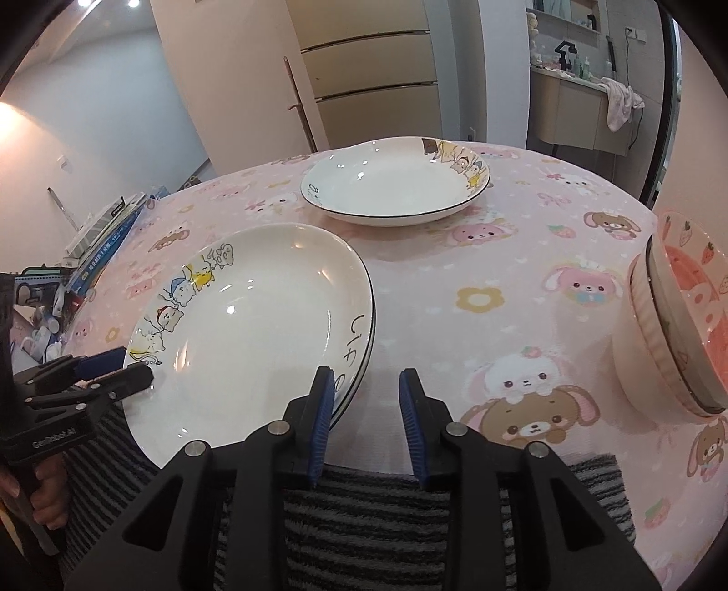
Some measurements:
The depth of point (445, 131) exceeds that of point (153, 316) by 130.1cm.
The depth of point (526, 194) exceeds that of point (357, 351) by 11.9cm.
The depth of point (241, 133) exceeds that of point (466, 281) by 123.2cm.
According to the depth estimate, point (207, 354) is 19.5cm from the camera.
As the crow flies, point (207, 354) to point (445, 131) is 185.6cm.
